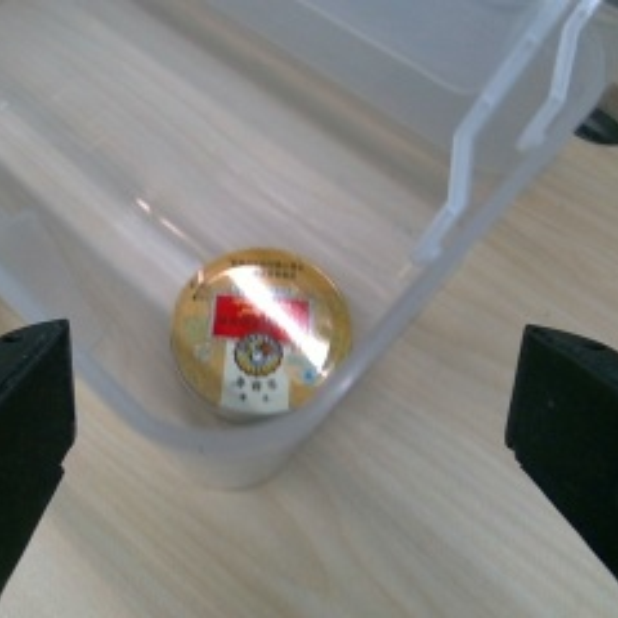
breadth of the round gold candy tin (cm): 7
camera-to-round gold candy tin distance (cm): 22
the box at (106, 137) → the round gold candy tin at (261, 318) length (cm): 14
